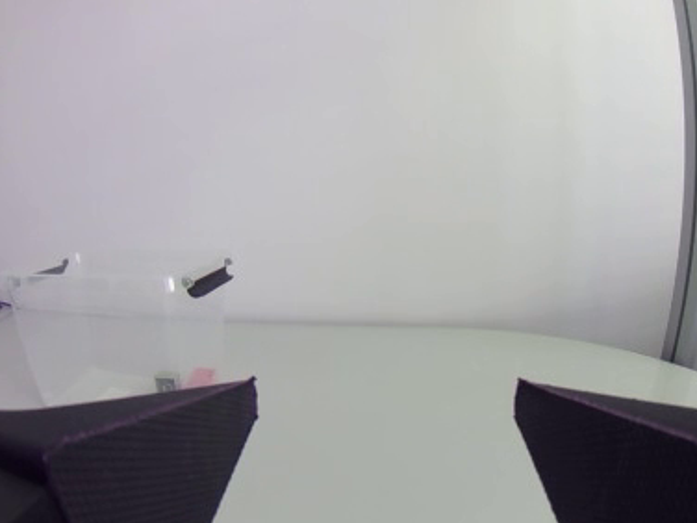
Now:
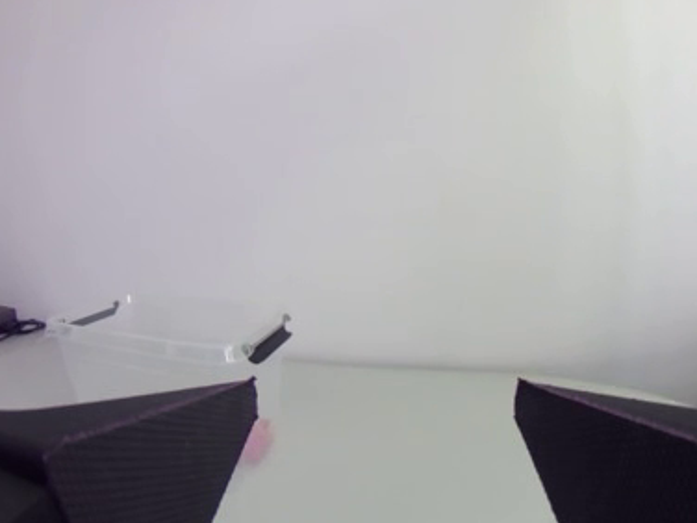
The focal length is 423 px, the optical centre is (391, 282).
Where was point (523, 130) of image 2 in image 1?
[462, 89]
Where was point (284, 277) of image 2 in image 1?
[229, 236]
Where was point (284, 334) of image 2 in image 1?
[225, 276]
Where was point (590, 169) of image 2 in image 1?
[529, 126]
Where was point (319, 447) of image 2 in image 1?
[263, 393]
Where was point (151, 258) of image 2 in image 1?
[100, 225]
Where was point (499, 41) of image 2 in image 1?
[440, 6]
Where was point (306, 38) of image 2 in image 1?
[253, 4]
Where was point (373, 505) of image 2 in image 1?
[315, 442]
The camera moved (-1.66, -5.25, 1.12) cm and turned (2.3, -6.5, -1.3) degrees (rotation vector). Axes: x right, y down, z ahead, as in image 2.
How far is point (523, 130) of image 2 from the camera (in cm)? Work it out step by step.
Match in image 1: (462, 89)
Lens distortion: too large to triangulate
Depth ≈ 70.8 cm
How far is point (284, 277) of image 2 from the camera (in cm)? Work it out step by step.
Match in image 1: (229, 236)
Lens distortion: too large to triangulate
Depth ≈ 79.4 cm
